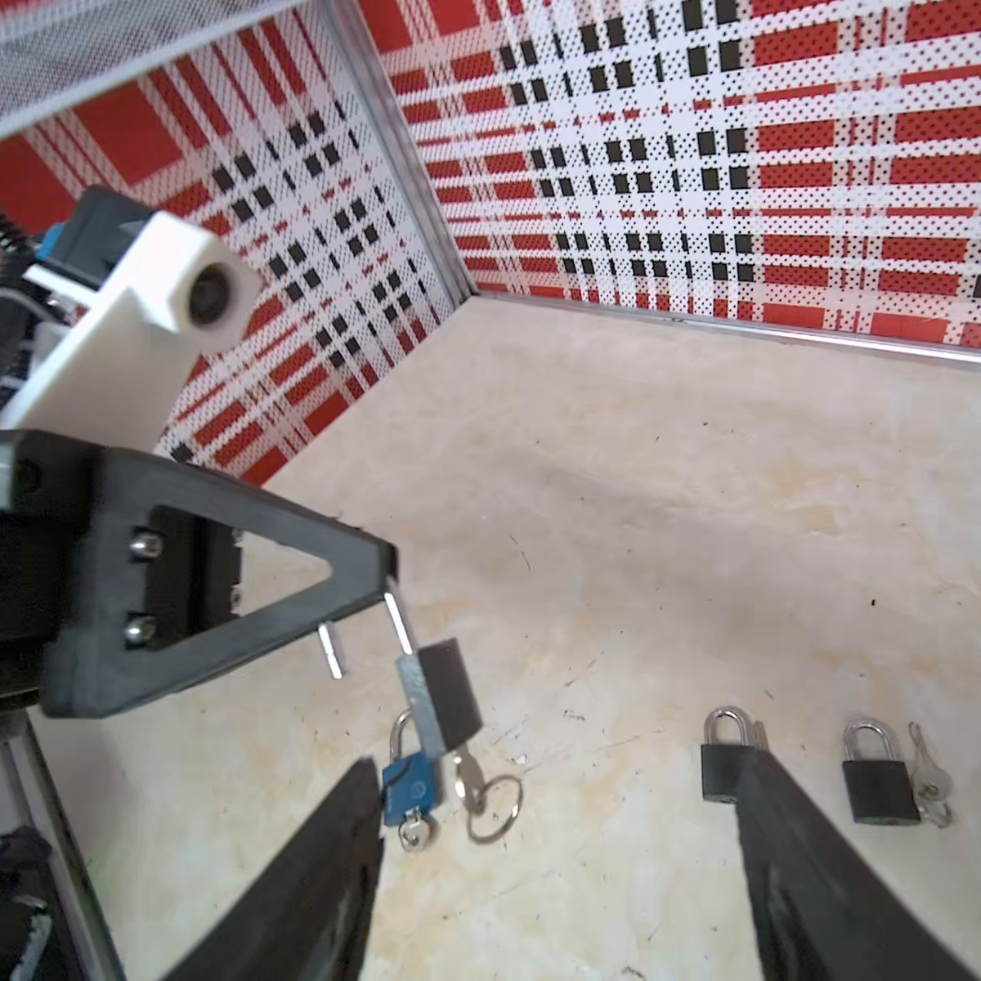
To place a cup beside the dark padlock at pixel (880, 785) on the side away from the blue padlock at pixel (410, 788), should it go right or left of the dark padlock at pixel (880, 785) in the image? right
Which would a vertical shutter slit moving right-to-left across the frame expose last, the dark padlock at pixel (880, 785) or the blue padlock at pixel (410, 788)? the blue padlock
